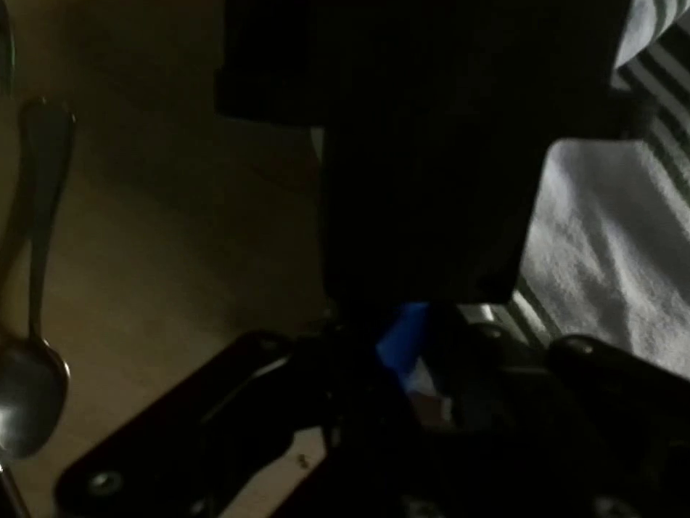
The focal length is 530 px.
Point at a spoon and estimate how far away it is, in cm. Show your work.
Location: (29, 382)
Edges: (19, 456), (62, 104)
Apparent size = sqrt((62 - 19)**2 + (456 - 104)**2) = 355 px
Physical size ~ 20.0 cm
Depth = focal length * physical size / apparent size = 530 * 20.0 / 355 = 29.9 cm
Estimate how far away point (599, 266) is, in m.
0.276
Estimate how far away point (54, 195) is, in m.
0.279
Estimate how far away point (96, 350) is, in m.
0.299
